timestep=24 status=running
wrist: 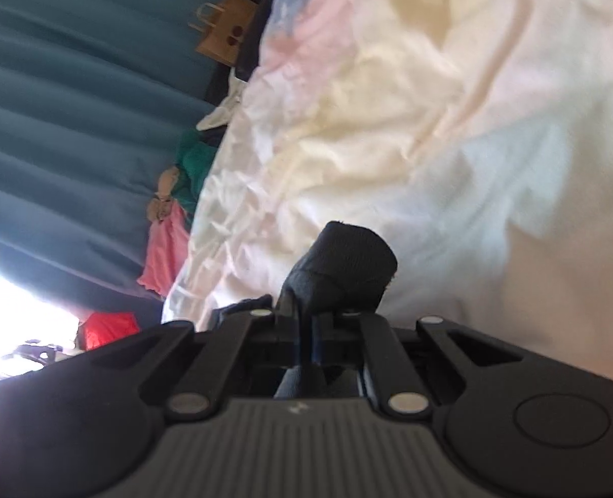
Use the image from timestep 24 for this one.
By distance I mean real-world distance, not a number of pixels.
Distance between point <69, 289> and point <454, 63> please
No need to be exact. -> approx. 174 cm
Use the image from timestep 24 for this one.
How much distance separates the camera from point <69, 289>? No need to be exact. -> approx. 147 cm
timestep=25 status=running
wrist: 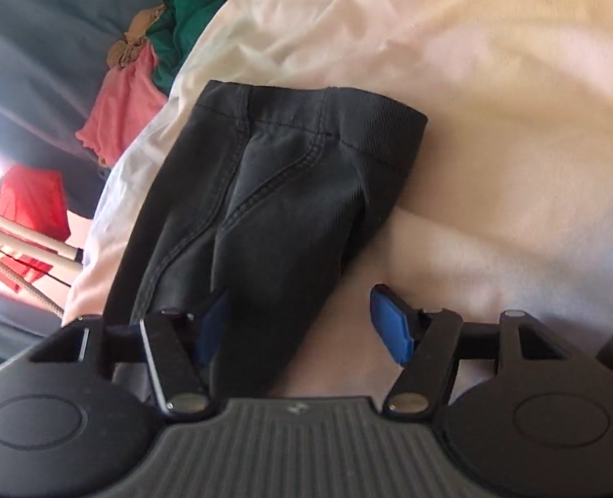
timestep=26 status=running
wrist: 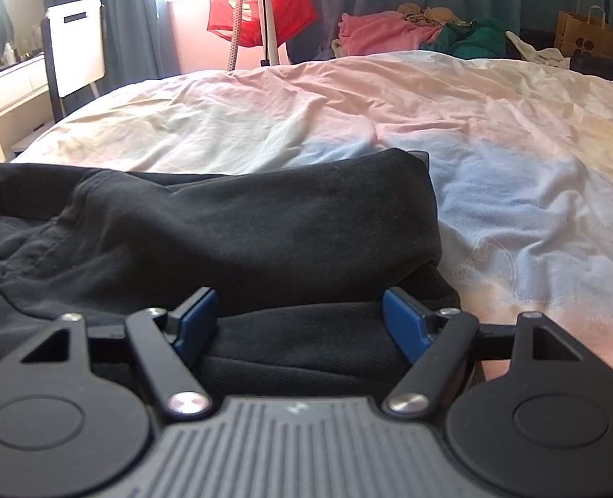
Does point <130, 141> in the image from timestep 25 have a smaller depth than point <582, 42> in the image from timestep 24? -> no
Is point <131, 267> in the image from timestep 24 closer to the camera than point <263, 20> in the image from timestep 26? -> no
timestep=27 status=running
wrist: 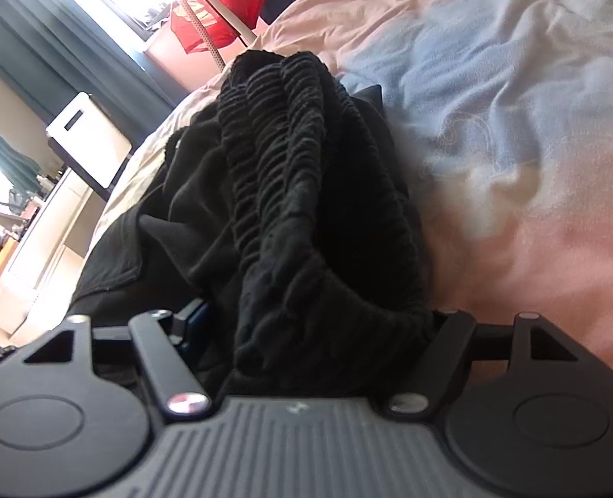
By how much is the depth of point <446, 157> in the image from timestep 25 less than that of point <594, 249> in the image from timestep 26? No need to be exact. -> 9 cm
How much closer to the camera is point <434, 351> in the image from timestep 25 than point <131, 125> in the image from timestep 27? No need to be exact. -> 177 cm
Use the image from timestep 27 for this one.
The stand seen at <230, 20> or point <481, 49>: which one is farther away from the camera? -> the stand seen at <230, 20>
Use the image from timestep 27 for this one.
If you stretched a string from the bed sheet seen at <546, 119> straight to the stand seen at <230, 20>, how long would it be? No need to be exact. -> approx. 113 cm
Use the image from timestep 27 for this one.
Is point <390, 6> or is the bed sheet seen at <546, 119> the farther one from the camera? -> point <390, 6>
